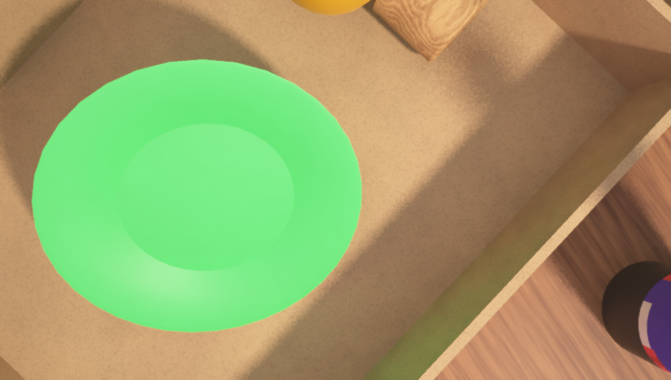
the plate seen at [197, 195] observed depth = 28.3 cm
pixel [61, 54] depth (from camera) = 32.6 cm
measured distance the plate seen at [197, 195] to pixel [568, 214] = 19.3 cm
